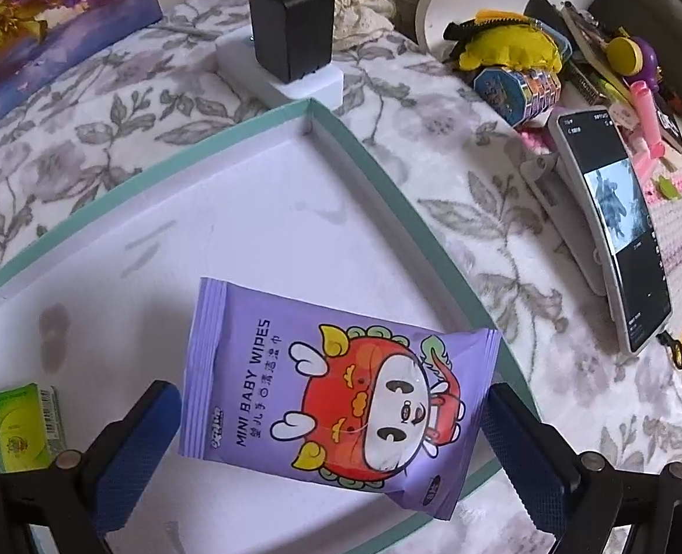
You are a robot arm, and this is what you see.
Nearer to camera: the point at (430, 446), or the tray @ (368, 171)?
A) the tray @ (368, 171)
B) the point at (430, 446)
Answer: B) the point at (430, 446)
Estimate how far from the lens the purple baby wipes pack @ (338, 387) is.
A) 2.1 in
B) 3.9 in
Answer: B) 3.9 in
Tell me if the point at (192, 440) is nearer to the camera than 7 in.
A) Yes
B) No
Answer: A) Yes
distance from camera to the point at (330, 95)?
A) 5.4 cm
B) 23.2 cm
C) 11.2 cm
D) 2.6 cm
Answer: B) 23.2 cm
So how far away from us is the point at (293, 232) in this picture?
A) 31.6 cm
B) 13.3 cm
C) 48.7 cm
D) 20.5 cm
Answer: D) 20.5 cm
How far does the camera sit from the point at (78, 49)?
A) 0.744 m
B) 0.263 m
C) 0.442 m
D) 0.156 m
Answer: B) 0.263 m
